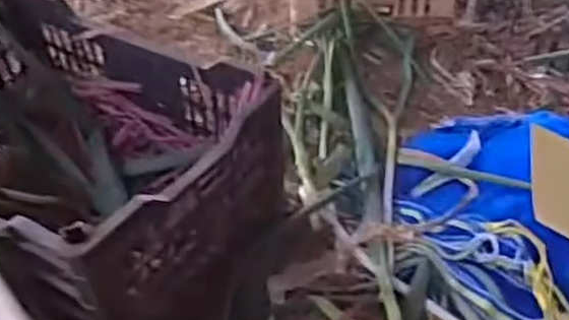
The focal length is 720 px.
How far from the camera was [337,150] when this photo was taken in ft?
3.808

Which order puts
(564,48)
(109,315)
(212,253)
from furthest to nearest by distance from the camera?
(564,48)
(212,253)
(109,315)

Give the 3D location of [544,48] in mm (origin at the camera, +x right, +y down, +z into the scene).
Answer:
(511, -219, 1352)

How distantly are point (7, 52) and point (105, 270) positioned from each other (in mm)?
471

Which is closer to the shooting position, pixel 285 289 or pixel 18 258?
pixel 18 258

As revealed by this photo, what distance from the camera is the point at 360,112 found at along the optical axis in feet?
4.009

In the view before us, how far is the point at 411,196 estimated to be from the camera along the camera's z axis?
3.518 ft

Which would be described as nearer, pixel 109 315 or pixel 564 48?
pixel 109 315

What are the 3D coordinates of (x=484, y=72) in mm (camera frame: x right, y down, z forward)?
(372, -162, 1298)

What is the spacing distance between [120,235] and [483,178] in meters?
0.524

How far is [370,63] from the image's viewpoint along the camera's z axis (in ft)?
4.326

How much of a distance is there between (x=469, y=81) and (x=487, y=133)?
6.68 inches

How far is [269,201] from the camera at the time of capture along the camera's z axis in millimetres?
1000

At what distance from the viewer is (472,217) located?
964mm

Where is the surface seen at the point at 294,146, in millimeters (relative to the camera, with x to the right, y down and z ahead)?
(17, -22, 1160)

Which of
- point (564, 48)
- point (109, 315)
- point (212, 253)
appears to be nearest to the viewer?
point (109, 315)

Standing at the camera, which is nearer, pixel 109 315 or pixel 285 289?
pixel 109 315

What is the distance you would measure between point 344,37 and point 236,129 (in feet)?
1.797

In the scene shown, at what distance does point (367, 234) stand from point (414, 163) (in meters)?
0.169

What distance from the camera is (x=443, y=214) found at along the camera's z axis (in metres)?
0.985

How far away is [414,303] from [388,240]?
94 millimetres

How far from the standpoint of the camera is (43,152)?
1058 millimetres

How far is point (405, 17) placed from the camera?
54.76 inches
